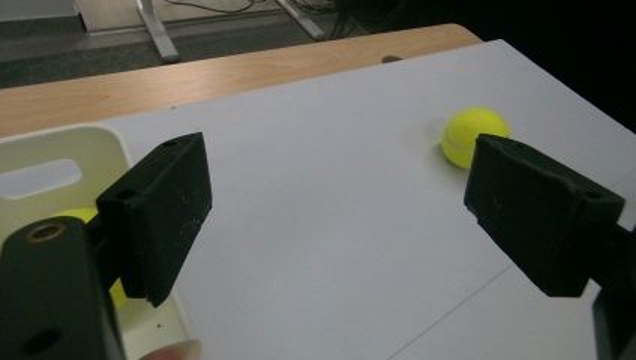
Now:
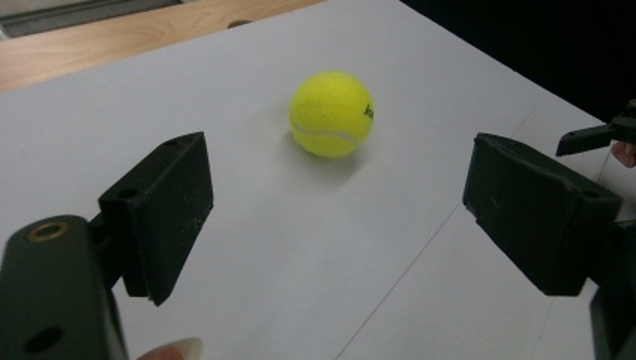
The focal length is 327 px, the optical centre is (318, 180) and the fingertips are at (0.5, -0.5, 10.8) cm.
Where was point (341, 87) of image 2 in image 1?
[491, 120]
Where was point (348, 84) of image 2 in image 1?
[496, 119]
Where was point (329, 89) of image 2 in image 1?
[482, 120]
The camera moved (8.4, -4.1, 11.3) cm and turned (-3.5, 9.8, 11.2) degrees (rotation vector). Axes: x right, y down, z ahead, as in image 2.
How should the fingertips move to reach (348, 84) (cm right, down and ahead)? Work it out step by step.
Match in image 1: (496, 119)
Lens distortion: small
With the camera's turn undone = (496, 119) rotated by (3.5, -9.8, -11.2) degrees = (416, 77)
Disparity in x = 416 - 348 = 68 px
Pixels from centre = 416 - 318 = 98 px
Depth = (focal length × move right - pixels from centre × move ahead) / disparity = (327 × 8.4 - 98 × 11.3) / 68 = (2746.8 - 1107.4) / 68 = 1639.4 / 68 = 24.1 cm
Right of the camera = (x - centre x) × depth / focal length = (348 - 318) × 24.1 / 327 = 2.2 cm
Down from the camera = (y - centre y) × depth / focal length = (84 - 180) × 24.1 / 327 = -7.1 cm
From the fingertips = (right, down, depth) - fingertips = (2.2, -7.1, 24.1) - (0.5, -0.5, 10.8) = (1.7, -6.6, 13.3) cm
Between the fingers? no
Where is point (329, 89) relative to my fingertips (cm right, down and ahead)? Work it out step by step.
Match in image 1: (482, 120)
Lens distortion: small
With the camera's turn undone = (482, 120) rotated by (3.5, -9.8, -11.2) degrees = (404, 80)
Disparity in x = 404 - 329 = 75 px
Pixels from centre = 404 - 318 = 86 px
Depth = (focal length × move right - pixels from centre × move ahead) / disparity = (327 × 8.4 - 86 × 11.3) / 75 = (2746.8 - 971.8) / 75 = 1775 / 75 = 23.7 cm
Right of the camera = (x - centre x) × depth / focal length = (329 - 318) × 23.7 / 327 = 0.8 cm
Down from the camera = (y - centre y) × depth / focal length = (89 - 180) × 23.7 / 327 = -6.6 cm
From the fingertips = (right, down, depth) - fingertips = (0.8, -6.6, 23.7) - (0.5, -0.5, 10.8) = (0.3, -6.1, 12.9) cm
Between the fingers? no
